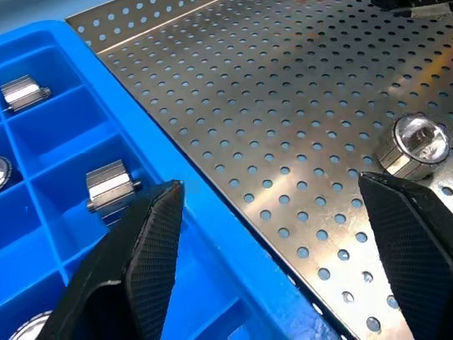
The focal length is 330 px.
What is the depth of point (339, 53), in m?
0.334
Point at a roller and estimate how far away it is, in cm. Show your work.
Location: (414, 145)
Edges: (392, 128), (434, 170)
Size in pixels = √((434 − 392)² + (170 − 128)²) = 59 px
Physical size ≈ 3.7 cm
Depth = focal length × physical size ÷ size in pixels = 330 × 3.7 ÷ 59 = 20.7 cm
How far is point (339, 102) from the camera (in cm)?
28.7
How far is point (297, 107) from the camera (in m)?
0.287
